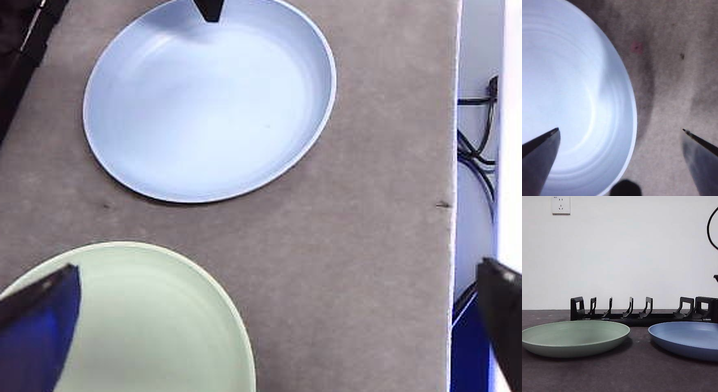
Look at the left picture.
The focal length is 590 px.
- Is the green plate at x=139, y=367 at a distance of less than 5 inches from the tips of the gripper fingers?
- Nope.
